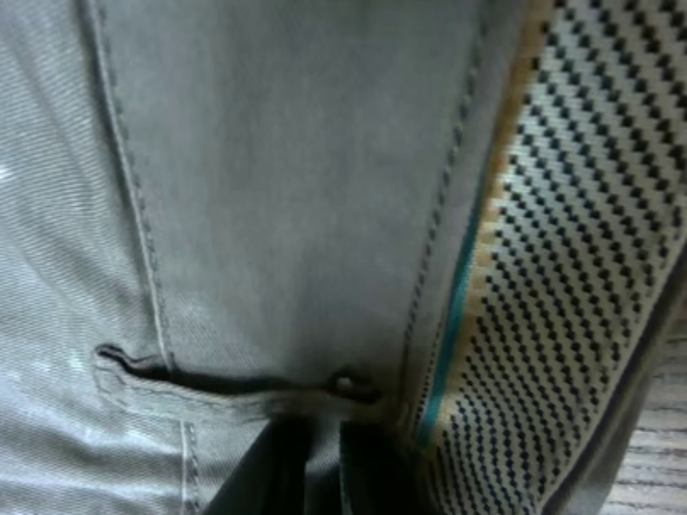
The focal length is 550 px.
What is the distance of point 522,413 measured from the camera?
0.09 meters

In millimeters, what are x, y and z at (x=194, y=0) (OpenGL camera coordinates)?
(-20, 35, -72)

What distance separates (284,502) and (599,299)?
51mm

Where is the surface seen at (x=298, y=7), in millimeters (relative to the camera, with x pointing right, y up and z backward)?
(-6, 33, -71)

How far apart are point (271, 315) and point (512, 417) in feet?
0.14

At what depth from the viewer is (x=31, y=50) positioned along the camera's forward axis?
0.276ft

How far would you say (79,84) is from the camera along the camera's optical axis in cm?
8.5

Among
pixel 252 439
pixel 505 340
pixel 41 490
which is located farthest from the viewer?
pixel 41 490

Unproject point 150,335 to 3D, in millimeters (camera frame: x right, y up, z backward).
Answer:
(-37, -15, -104)

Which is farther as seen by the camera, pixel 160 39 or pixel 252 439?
pixel 252 439

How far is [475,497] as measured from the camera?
100 millimetres

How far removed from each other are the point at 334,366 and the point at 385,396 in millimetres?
10

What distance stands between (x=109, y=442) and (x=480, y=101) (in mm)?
101

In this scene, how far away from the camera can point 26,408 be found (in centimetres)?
12.1

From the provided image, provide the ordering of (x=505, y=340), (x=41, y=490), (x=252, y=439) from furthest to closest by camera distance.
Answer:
1. (x=41, y=490)
2. (x=252, y=439)
3. (x=505, y=340)

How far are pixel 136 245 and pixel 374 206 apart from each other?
0.04 m

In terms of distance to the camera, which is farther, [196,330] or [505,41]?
[196,330]

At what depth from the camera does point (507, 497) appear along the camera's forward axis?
98mm

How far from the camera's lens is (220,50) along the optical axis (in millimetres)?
76

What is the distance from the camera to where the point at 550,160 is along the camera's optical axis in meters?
0.07

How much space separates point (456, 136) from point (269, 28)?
0.096ft

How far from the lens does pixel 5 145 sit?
0.313ft
